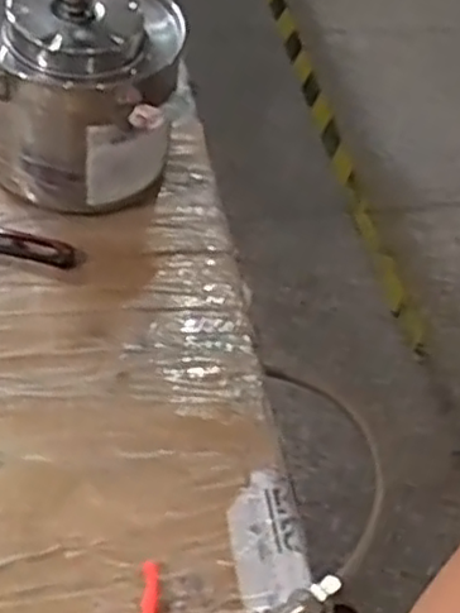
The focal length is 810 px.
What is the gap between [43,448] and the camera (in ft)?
1.523

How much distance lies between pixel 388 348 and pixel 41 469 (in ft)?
3.661

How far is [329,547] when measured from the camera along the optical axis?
1253 mm

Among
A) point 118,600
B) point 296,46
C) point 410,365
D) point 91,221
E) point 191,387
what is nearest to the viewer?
point 118,600

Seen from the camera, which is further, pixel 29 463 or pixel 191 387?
pixel 191 387

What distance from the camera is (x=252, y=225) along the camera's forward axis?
5.029ft

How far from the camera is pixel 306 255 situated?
61.35 inches

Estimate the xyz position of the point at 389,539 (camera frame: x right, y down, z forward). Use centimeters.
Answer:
(25.4, 37.0, 126.4)

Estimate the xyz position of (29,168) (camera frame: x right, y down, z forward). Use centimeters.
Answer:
(-13.8, -9.5, 56.1)

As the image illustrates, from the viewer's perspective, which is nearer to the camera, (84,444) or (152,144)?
(84,444)

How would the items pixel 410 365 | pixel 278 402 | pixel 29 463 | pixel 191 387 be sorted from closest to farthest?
pixel 29 463 → pixel 191 387 → pixel 278 402 → pixel 410 365

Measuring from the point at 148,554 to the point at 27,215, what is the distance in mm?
267

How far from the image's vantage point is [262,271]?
158.8 cm

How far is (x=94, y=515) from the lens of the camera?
442 millimetres

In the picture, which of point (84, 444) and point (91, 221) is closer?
point (84, 444)

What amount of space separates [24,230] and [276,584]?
294 mm

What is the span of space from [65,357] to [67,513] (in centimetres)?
10.9

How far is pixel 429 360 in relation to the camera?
150.7cm

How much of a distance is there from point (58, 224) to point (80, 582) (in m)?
0.266

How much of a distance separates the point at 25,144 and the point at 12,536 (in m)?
0.262

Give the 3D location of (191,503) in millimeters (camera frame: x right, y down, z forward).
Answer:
(-22, 113, 458)

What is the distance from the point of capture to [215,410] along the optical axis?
501mm

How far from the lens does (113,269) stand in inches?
22.11
